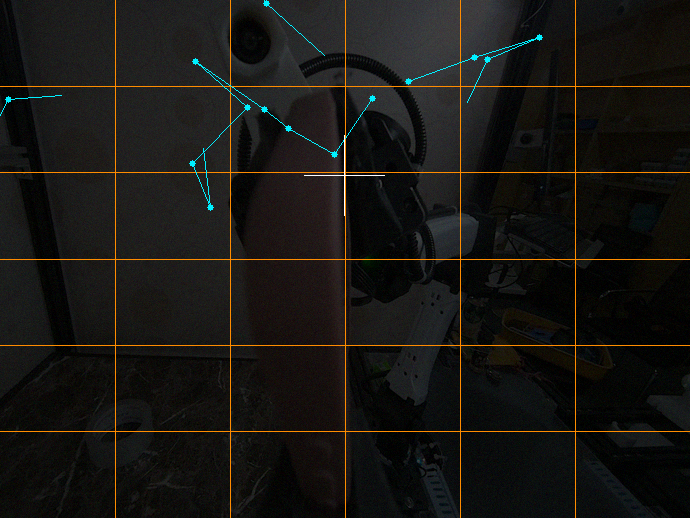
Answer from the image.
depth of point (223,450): 515 millimetres
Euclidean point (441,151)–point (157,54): 642 millimetres
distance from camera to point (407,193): 162 millimetres
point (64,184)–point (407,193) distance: 789 millimetres
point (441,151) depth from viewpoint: 718 millimetres
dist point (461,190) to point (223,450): 752 millimetres
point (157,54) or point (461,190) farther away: point (461,190)
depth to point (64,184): 590 millimetres
